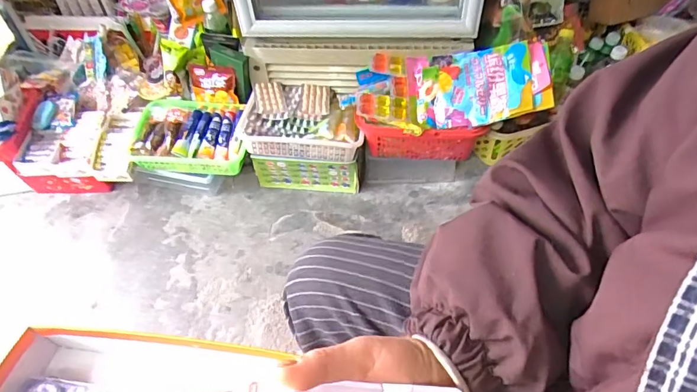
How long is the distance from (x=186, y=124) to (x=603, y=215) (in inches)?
36.42

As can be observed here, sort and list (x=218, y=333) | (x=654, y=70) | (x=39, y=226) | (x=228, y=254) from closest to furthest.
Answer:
(x=654, y=70) < (x=218, y=333) < (x=228, y=254) < (x=39, y=226)

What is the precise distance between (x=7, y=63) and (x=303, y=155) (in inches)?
32.58

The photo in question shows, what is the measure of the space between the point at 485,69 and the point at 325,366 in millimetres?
787

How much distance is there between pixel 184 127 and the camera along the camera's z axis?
1.031 metres

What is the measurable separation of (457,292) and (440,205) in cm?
76.0

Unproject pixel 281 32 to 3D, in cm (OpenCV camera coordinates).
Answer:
(-14.5, -35.6, 99.5)

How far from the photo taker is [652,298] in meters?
0.205

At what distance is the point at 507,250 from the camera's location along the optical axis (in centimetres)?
30.4

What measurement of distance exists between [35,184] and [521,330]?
3.886 feet

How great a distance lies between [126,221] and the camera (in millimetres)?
1056

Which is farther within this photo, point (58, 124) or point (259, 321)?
point (58, 124)

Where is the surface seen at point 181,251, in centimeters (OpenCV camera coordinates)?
(-36.5, 12.1, 99.8)

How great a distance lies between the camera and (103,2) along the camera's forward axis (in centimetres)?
115.6

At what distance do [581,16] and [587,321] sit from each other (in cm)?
100.2

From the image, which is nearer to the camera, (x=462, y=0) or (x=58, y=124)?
(x=462, y=0)

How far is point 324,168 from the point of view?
101.4 cm

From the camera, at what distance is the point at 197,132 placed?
101.8cm

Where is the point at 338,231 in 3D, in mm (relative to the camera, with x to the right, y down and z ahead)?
(-23, 78, 1011)

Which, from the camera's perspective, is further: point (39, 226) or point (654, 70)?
point (39, 226)

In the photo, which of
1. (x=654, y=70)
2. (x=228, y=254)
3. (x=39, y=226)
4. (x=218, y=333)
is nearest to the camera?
(x=654, y=70)

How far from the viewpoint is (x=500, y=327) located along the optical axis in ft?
0.920

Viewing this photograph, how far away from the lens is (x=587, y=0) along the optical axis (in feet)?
3.346
